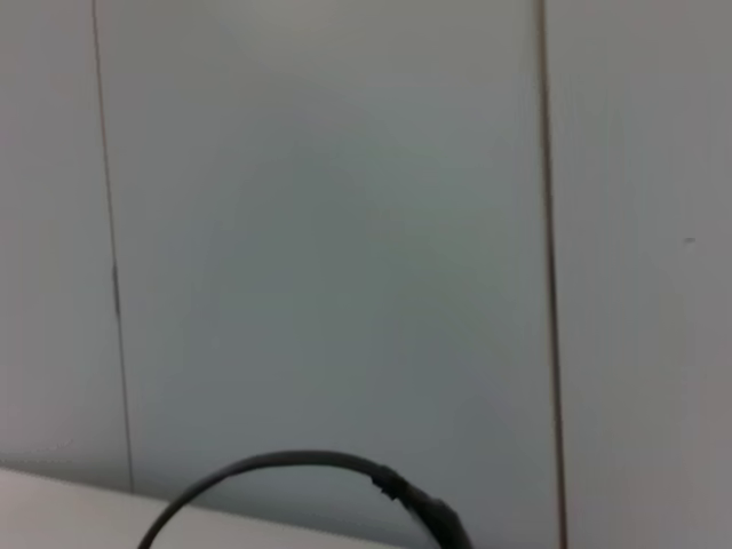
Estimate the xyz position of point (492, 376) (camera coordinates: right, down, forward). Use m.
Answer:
(0.077, 0.065, 0.450)

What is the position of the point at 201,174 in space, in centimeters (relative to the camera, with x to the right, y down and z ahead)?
(-13.8, -8.2, 55.6)

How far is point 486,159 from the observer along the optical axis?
43.7cm

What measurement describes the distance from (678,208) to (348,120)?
0.222 meters

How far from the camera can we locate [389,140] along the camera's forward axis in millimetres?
469

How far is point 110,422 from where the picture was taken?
2.076 feet

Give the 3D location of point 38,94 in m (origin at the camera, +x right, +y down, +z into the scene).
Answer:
(-0.300, -0.163, 0.626)

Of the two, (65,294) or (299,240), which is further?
(65,294)

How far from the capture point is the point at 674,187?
385 mm

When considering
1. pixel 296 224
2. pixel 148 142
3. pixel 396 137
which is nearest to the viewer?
pixel 396 137

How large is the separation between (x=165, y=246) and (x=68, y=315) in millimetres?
135

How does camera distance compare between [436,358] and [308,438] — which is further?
[308,438]

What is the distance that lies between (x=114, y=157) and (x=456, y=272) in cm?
32.7

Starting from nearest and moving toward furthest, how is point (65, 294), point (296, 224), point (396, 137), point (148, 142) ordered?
point (396, 137), point (296, 224), point (148, 142), point (65, 294)

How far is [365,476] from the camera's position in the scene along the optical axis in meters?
0.509

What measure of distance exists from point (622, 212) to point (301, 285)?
0.768ft

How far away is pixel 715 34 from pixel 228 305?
384 mm

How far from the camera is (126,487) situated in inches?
24.96

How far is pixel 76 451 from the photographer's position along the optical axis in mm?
655

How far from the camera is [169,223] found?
577mm

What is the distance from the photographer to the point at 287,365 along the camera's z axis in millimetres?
532

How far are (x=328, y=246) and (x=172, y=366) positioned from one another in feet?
0.635

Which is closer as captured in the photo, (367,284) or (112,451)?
(367,284)
